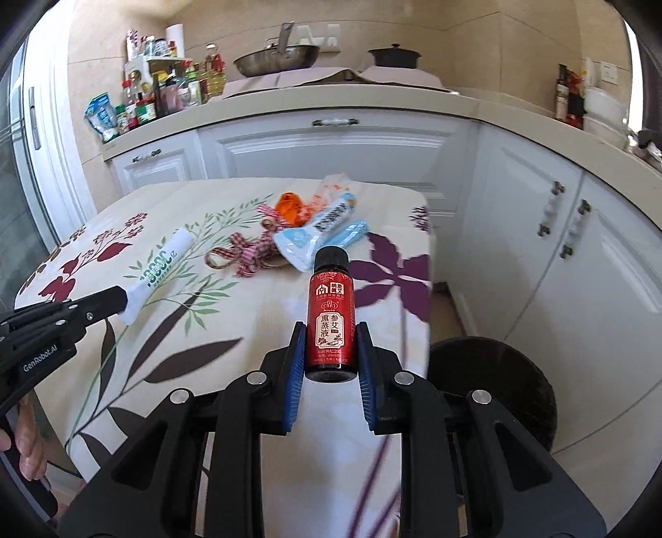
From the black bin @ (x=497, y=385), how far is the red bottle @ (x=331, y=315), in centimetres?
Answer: 42.5 cm
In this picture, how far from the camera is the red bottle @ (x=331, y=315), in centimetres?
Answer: 11.1 cm
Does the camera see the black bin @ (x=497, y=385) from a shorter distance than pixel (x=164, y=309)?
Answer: no
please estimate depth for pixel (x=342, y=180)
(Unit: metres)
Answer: 0.317 m
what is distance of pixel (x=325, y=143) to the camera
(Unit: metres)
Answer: 0.621 m
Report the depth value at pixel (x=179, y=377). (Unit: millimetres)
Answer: 154 mm
